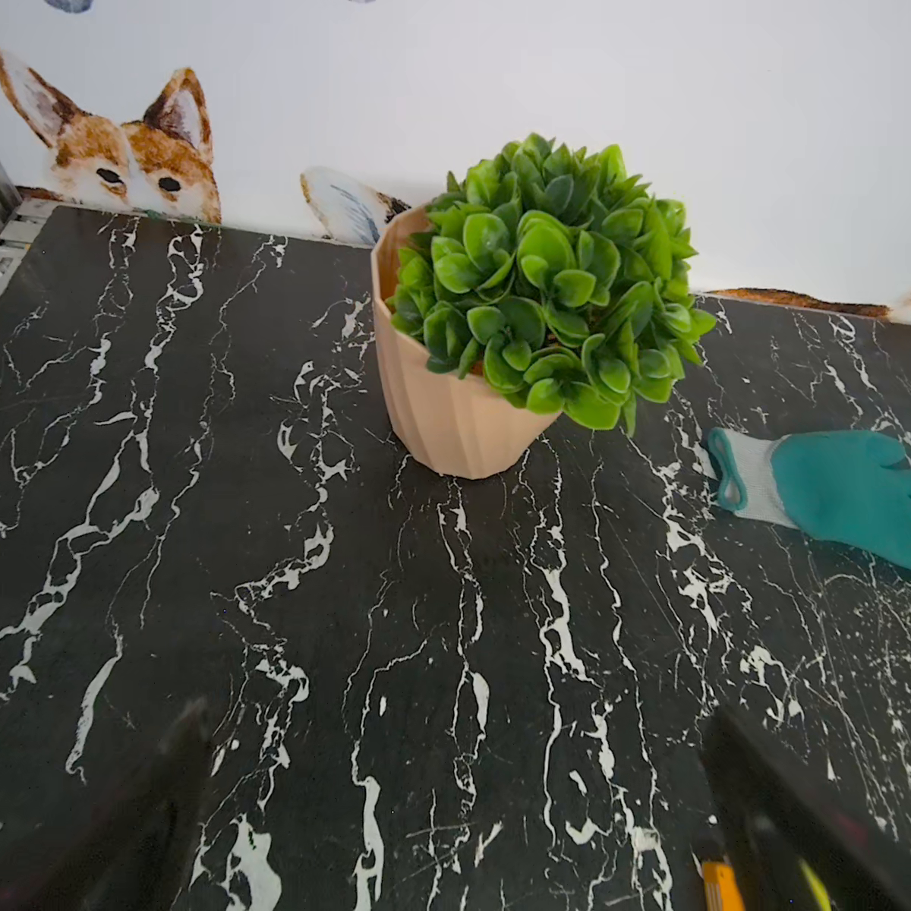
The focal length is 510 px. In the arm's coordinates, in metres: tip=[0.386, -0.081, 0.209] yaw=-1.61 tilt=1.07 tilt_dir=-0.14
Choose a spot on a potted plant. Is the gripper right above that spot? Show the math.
Potted plant: pixel (537, 314)
Where the gripper would land: (390, 784)
Offset right in the image ≈ 0.036 m
Offset up in the image ≈ 0.147 m
Image right, in the arm's axes = (cos(yaw), sin(yaw)) = (cos(-1.61), sin(-1.61)) = (-0.039, -0.999)
Image up, in the arm's axes = (-sin(yaw), cos(yaw)) = (0.999, -0.039)
Move = offset right × image right + offset up × image up = 0.036 × (-0.039, -0.999) + 0.147 × (0.999, -0.039) = (0.145, -0.042) m
New position = tip + move = (0.386, -0.081) + (0.145, -0.042) = (0.531, -0.123) m
Distance to move = √(0.145² + (-0.042)²) = 0.151 m
Lined up (within 0.02 m)? 0.151 ≥ 0.02, so no
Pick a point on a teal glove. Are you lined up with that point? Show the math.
Teal glove: pixel (866, 504)
Where the gripper would land: (390, 784)
Offset right in the image ≈ 0.324 m
Offset up in the image ≈ 0.160 m
Image right, in the arm's axes = (cos(yaw), sin(yaw)) = (cos(-1.61), sin(-1.61)) = (-0.039, -0.999)
Image up, in the arm's axes = (-sin(yaw), cos(yaw)) = (0.999, -0.039)
Move = offset right × image right + offset up × image up = 0.324 × (-0.039, -0.999) + 0.160 × (0.999, -0.039) = (0.147, -0.330) m
New position = tip + move = (0.386, -0.081) + (0.147, -0.330) = (0.533, -0.411) m
Distance to move = √(0.147² + (-0.330)²) = 0.361 m
Lined up (within 0.02 m)? 0.361 ≥ 0.02, so no
